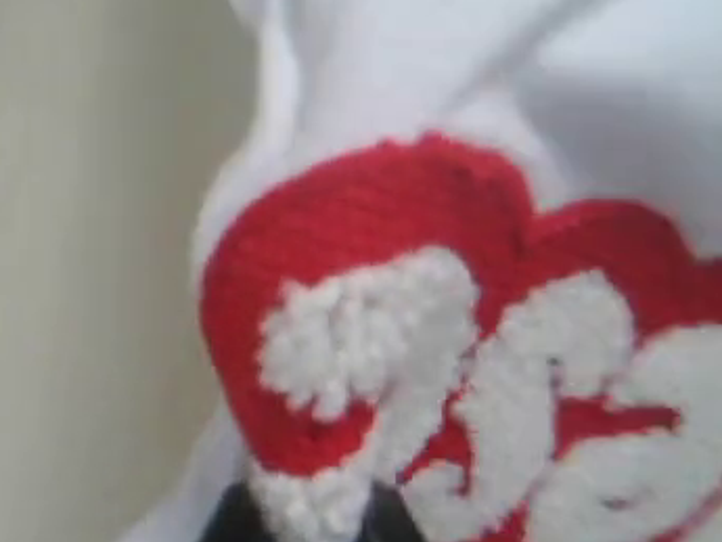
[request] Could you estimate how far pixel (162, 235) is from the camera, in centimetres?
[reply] 22.1
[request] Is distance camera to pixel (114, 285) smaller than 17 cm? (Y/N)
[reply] N
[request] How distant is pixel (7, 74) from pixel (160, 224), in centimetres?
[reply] 4.7
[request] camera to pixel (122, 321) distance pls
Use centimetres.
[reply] 22.8
